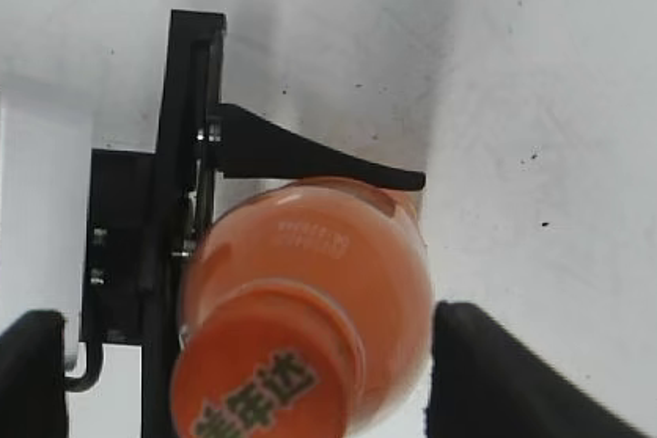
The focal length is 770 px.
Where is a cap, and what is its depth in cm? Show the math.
Pixel: (264, 374)
Edge pixels: (172, 377), (351, 403)
Span in the image = √((351 − 172)² + (403 − 377)²) = 181 px
Real span ≈ 2.9 cm
Depth = focal length × real span ÷ span in the image = 770 × 2.9 ÷ 181 = 12.3 cm
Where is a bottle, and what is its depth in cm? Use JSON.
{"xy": [307, 295], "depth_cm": 13.7}
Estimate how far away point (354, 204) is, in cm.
18.3
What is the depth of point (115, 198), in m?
0.240
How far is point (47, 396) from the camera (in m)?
0.109
